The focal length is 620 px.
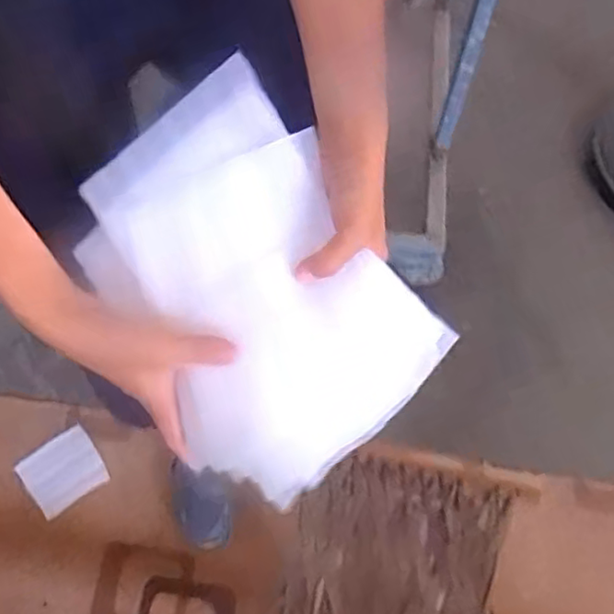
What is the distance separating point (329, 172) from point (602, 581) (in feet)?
2.60

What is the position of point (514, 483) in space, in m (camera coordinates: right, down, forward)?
(0.237, 0.202, 0.707)

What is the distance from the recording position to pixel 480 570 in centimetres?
67.4

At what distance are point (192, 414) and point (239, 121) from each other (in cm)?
20.7

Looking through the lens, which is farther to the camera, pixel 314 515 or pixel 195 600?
pixel 195 600

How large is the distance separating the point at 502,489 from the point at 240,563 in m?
0.42

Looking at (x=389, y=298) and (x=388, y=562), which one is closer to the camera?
(x=389, y=298)

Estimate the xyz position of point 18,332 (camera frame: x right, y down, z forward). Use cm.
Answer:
(-48.9, 4.3, 102.8)

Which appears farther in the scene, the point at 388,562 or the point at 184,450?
the point at 388,562

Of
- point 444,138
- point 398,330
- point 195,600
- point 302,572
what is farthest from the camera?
point 444,138

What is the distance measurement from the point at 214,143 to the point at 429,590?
0.51 metres

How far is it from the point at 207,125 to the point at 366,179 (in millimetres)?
122

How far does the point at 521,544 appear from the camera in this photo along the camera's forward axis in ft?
2.99

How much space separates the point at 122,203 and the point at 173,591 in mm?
665

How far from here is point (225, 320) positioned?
416 mm

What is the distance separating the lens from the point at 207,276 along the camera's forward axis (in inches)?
16.69

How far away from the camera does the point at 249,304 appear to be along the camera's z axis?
418 millimetres

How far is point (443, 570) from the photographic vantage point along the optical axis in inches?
26.30

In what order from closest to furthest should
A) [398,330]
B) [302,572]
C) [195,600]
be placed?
[398,330]
[302,572]
[195,600]

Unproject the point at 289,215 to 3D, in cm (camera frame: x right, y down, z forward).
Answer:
(-1.2, -6.3, 42.9)

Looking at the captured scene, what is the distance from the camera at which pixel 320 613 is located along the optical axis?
642 mm

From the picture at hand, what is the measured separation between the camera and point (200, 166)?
1.426ft

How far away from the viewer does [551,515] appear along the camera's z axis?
92.2 cm
